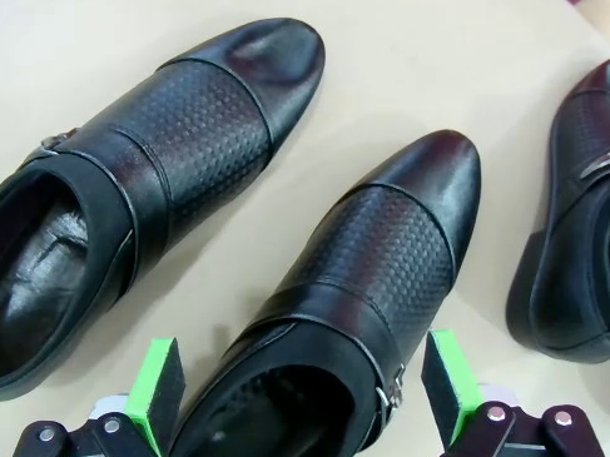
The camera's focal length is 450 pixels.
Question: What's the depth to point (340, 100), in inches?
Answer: Looks like 11.1 inches.

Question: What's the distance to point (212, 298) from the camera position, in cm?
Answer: The depth is 25.5 centimeters.

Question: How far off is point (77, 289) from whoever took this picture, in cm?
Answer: Around 16.2 centimeters.

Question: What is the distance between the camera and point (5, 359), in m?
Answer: It's about 0.162 meters away.

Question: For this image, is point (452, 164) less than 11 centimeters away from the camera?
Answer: no

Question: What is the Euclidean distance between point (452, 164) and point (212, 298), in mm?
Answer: About 157 millimeters.

